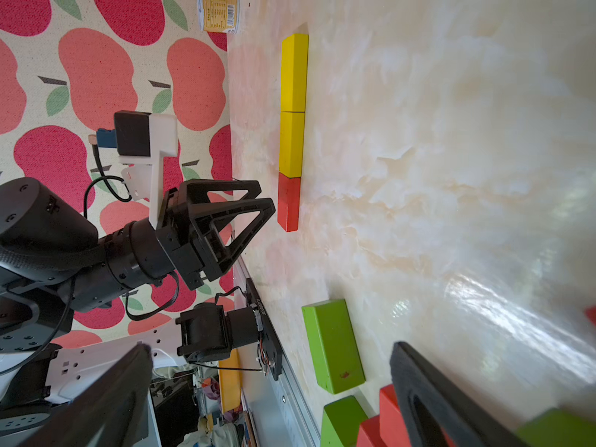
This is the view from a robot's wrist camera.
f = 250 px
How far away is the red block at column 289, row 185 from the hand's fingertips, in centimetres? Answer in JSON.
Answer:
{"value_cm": 19}
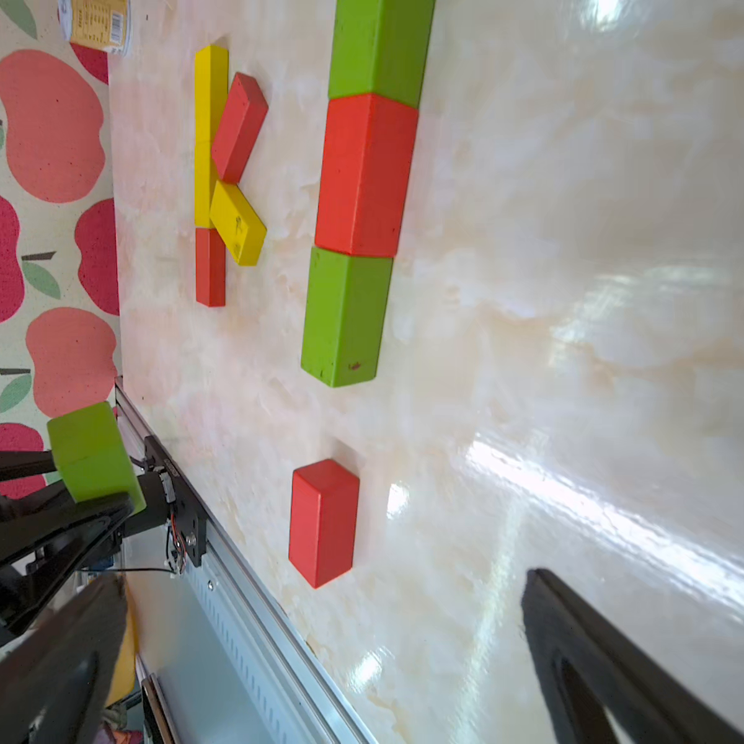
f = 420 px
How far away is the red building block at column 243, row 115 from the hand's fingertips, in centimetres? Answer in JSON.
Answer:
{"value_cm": 27}
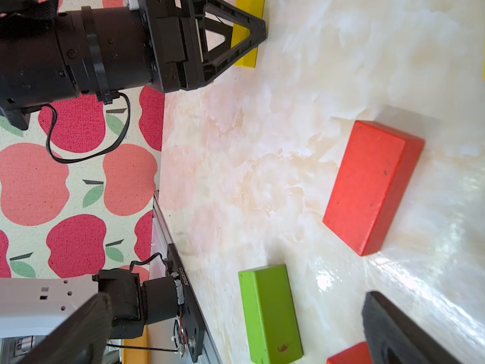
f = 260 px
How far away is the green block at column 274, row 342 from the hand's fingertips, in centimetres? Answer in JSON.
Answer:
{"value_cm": 12}
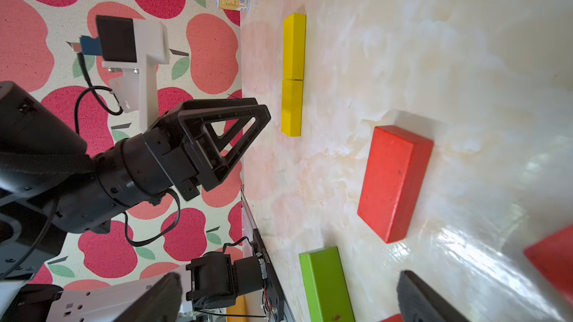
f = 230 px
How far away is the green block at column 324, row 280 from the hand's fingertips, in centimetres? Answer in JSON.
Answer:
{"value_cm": 12}
